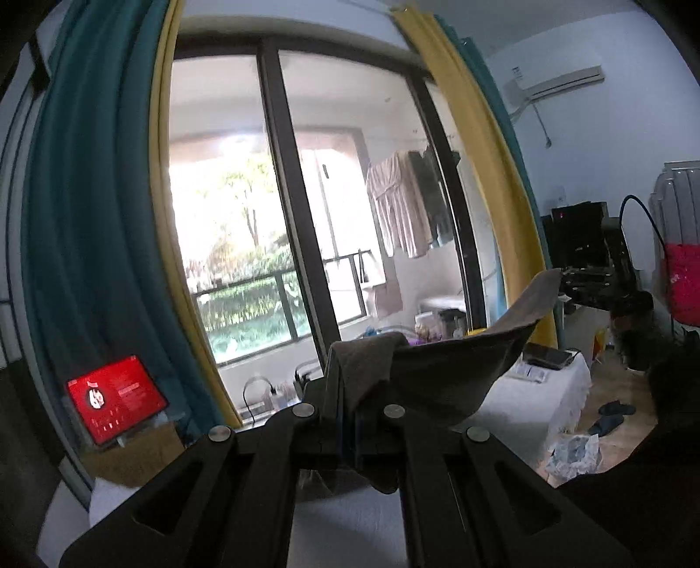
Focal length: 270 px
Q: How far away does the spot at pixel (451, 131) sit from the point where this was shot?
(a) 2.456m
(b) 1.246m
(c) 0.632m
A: (b)
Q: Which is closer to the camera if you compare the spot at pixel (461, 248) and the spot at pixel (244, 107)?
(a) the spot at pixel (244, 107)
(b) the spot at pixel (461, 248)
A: (b)
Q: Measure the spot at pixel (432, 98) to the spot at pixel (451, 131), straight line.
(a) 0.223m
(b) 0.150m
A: (a)
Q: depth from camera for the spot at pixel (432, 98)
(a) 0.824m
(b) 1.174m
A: (b)
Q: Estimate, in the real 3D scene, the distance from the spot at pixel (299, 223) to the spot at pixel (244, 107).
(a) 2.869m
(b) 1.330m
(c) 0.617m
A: (b)
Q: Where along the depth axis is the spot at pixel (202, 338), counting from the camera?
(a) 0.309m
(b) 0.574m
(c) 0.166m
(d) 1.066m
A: (b)
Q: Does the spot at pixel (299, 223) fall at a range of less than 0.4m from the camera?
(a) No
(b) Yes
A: (a)
